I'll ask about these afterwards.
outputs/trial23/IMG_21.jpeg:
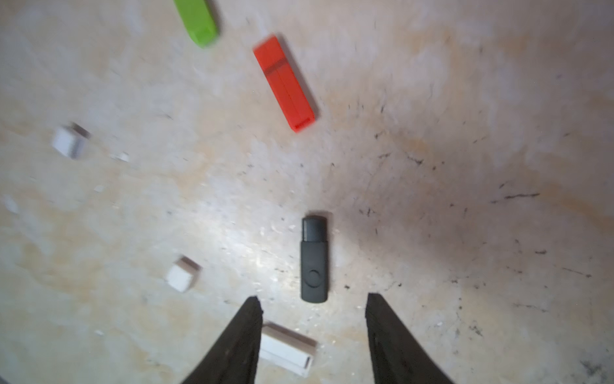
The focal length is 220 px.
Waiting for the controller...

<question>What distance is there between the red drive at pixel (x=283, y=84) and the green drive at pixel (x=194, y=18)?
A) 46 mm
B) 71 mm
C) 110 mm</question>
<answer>B</answer>
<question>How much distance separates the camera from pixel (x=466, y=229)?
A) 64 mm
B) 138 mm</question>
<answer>B</answer>
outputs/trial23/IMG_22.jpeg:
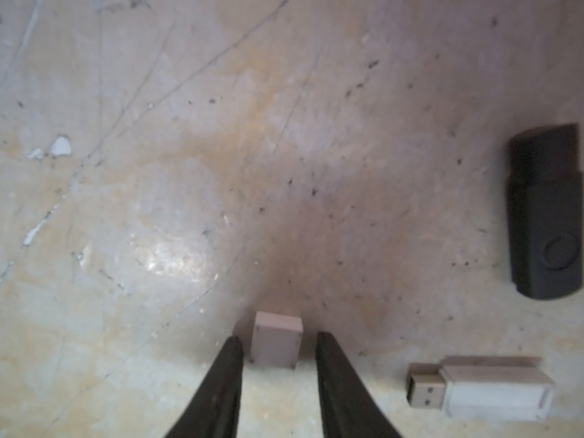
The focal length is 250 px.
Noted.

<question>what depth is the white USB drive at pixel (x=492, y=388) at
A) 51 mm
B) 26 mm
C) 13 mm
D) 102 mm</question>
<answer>D</answer>
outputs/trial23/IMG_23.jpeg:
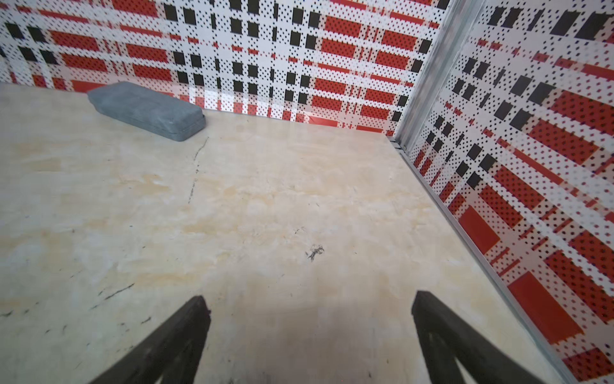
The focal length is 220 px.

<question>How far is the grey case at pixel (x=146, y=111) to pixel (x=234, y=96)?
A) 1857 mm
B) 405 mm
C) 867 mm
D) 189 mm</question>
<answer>D</answer>
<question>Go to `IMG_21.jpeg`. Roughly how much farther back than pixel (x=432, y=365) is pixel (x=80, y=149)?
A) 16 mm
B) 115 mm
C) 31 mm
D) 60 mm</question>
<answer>B</answer>
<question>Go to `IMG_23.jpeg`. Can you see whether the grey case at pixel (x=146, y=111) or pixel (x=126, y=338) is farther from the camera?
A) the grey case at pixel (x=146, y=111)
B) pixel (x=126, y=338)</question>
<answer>A</answer>
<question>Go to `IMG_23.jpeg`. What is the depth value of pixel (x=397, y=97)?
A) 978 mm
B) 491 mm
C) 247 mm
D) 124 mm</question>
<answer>B</answer>
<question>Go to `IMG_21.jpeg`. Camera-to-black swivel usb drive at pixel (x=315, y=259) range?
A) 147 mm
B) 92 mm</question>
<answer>A</answer>
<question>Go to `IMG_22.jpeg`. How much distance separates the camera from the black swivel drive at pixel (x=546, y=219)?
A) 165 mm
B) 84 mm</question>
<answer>B</answer>
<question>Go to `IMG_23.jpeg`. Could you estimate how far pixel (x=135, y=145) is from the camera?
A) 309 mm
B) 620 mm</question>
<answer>A</answer>
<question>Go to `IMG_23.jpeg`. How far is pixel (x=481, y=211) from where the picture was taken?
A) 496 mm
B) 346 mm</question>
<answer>B</answer>
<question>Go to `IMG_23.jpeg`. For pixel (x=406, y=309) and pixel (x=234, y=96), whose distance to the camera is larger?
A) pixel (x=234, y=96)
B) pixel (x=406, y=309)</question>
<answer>A</answer>
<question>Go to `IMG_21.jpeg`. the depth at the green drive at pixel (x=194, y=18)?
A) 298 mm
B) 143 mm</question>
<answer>B</answer>
